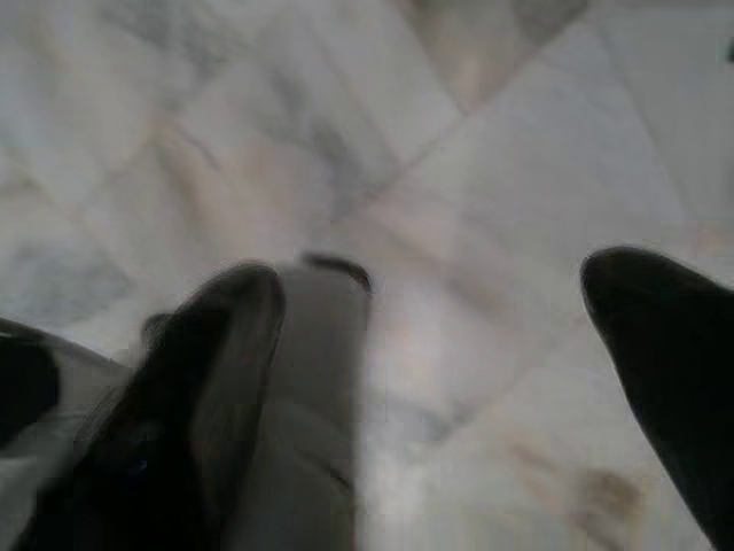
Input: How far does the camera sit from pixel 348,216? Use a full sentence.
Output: Looking through the camera, pixel 348,216 is about 647 millimetres away.
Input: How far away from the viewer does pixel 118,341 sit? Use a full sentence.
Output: Pixel 118,341 sits 656 millimetres from the camera.
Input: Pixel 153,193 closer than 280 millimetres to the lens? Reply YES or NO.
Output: NO
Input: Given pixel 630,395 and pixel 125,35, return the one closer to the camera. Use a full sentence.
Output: Of pixel 630,395 and pixel 125,35, the one in front from the camera's view is pixel 630,395.
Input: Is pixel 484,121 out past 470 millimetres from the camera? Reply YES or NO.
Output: YES
